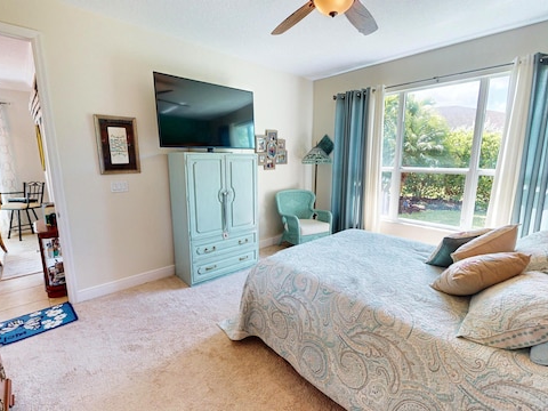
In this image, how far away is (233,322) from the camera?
2.12m

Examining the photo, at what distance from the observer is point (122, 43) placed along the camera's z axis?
248 centimetres

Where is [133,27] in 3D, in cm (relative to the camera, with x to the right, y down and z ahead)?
(-133, -167, 252)

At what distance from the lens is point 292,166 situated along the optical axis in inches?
166

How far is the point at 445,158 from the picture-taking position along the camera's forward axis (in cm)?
321

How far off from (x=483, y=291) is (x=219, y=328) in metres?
1.77

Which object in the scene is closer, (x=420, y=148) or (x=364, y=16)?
(x=364, y=16)

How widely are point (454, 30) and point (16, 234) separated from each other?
7.01m

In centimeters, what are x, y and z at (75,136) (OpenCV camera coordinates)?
(-173, -60, 234)

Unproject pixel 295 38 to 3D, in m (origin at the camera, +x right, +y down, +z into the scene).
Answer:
(0.22, -1.73, 2.75)

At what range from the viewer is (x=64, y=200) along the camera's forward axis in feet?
7.66

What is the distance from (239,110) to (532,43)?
291 centimetres

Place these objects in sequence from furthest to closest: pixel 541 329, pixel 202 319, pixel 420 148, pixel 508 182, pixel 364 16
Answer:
pixel 420 148 > pixel 508 182 > pixel 202 319 > pixel 364 16 > pixel 541 329

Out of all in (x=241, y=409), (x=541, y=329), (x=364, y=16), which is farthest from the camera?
(x=364, y=16)

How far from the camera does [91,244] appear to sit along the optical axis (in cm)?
253

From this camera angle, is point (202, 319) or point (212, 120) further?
point (212, 120)

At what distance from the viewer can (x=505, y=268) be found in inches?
49.4

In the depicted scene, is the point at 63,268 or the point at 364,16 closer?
the point at 364,16

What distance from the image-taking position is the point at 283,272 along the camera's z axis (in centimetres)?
174

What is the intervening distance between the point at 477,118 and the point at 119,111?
3737 millimetres

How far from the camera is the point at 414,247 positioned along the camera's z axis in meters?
2.15

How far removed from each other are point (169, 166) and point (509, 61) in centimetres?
361

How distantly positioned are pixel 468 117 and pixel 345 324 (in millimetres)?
2945
